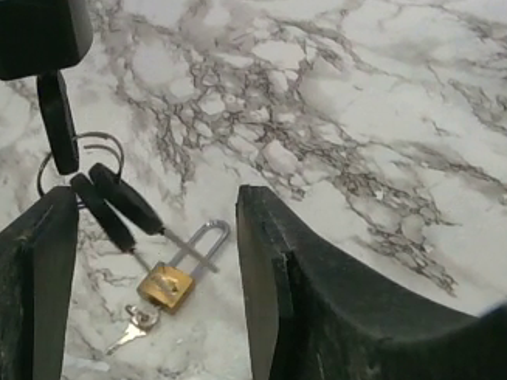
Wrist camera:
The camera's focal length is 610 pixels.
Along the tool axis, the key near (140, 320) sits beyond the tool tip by 6.9 centimeters.
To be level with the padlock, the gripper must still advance 9.1 centimeters.
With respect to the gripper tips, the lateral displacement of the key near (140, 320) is 2.1 centimeters to the left.
